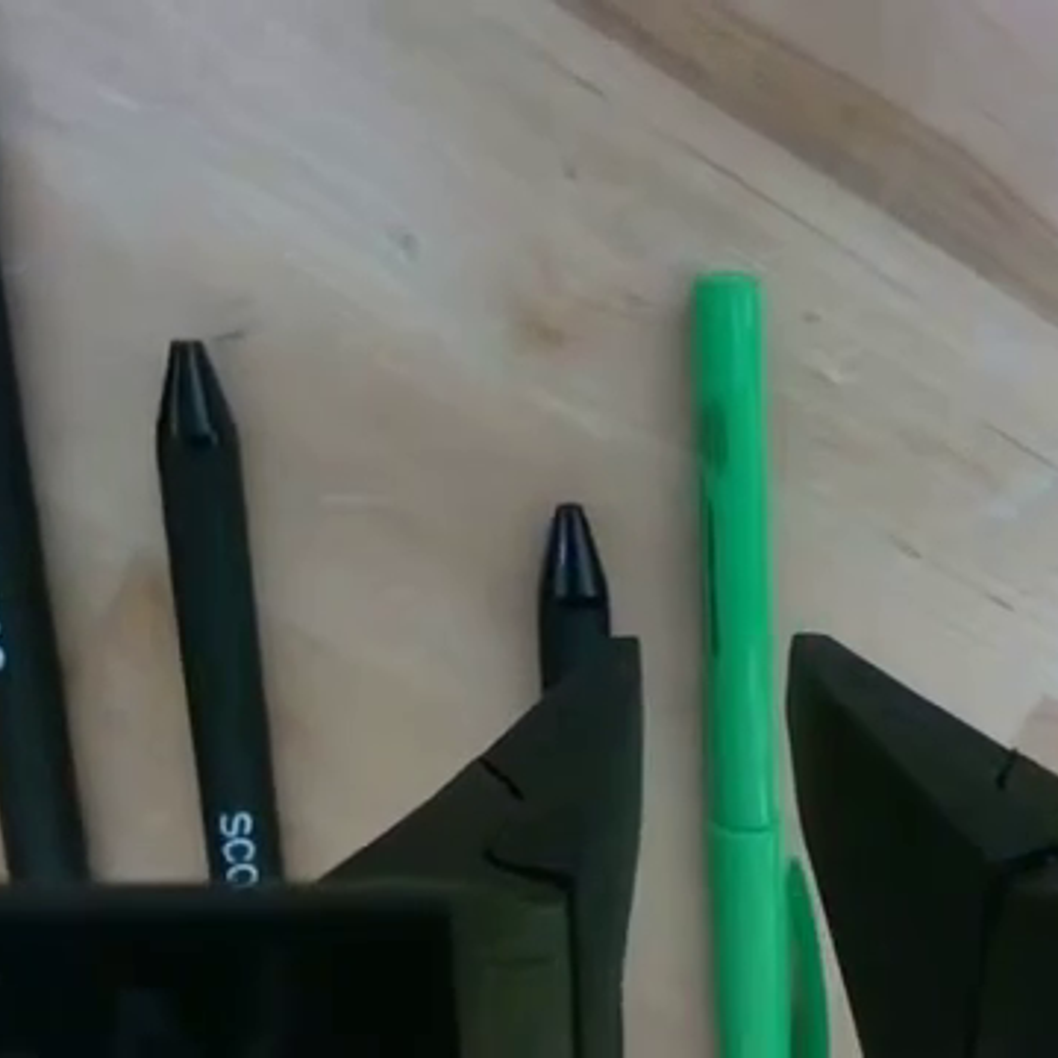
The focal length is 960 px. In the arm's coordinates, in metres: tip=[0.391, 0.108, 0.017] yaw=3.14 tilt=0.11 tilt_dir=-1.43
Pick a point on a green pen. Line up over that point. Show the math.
Green pen: at (730, 530)
Where the gripper would land: (719, 622)
Offset right in the image ≈ 0.001 m
Offset up in the image ≈ 0.013 m
Image right, in the arm's axes = (cos(yaw), sin(yaw)) = (cos(3.14), sin(3.14)) = (-1.000, 0.002)
Image up, in the arm's axes = (-sin(yaw), cos(yaw)) = (-0.002, -1.000)
Move = offset right * image right + offset up * image up = 0.001 * (-1.000, 0.002) + 0.013 * (-0.002, -1.000) = (-0.001, -0.013) m
New position = tip + move = (0.391, 0.108) + (-0.001, -0.013) = (0.390, 0.095) m
Length of the move = sqrt((-0.001)^2 + (-0.013)^2) = 0.013 m
Lined up already (within 0.02 m)? 0.013 < 0.02, so yes
